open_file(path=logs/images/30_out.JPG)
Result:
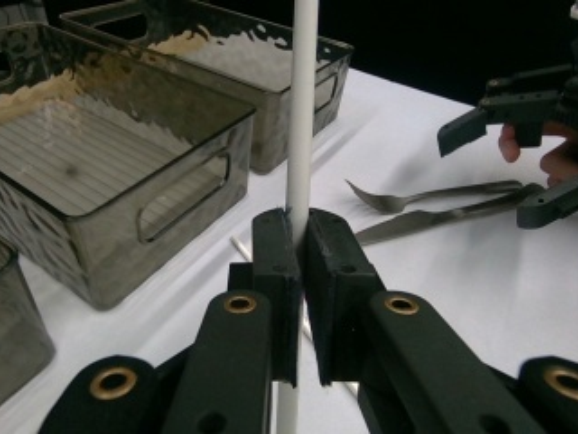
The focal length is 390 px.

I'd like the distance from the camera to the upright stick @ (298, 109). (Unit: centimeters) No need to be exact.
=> 10
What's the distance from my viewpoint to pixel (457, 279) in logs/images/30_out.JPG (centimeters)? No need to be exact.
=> 29
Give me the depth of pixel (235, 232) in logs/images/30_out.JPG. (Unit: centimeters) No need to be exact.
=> 29
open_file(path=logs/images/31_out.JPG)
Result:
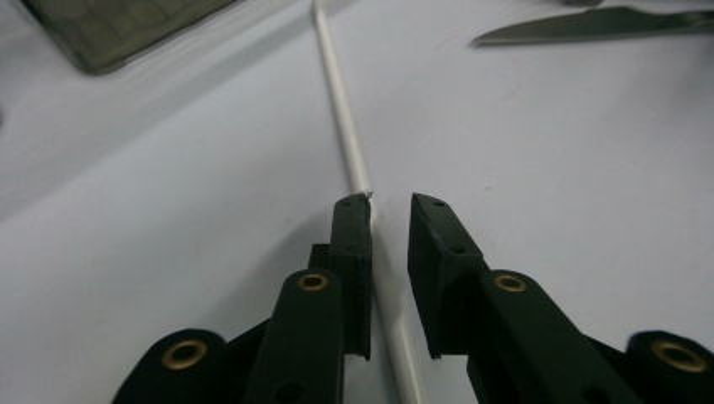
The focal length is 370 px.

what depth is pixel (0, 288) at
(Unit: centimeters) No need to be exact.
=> 11
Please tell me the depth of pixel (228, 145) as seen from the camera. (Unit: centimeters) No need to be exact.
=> 13
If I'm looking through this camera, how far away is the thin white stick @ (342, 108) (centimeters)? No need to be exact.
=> 15
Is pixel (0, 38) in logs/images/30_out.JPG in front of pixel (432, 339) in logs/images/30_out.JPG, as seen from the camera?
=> no
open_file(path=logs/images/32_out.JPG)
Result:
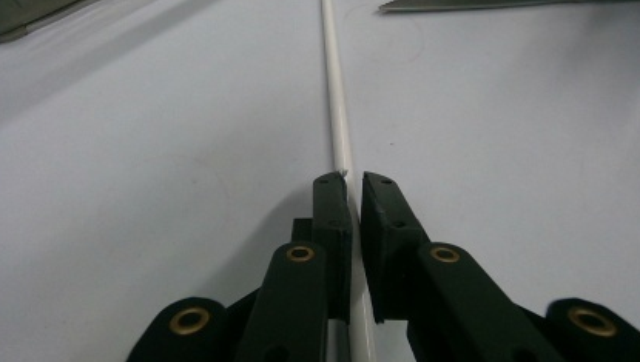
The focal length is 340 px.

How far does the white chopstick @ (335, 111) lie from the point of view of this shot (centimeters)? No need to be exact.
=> 13
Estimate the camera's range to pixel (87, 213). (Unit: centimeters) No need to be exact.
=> 11
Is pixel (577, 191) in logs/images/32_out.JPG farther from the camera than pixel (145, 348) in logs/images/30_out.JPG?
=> no
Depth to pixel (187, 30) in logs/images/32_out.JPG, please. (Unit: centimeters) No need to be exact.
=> 14
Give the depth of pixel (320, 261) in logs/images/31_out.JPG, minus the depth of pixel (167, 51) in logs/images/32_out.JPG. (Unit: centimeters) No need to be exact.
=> -6
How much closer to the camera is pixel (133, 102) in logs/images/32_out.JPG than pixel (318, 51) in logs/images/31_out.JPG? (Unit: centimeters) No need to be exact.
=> 3
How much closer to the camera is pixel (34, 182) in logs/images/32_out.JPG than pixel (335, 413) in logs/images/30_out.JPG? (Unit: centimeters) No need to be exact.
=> 10
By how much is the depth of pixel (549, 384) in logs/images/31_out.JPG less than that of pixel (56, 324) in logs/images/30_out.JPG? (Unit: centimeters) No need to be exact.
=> 17
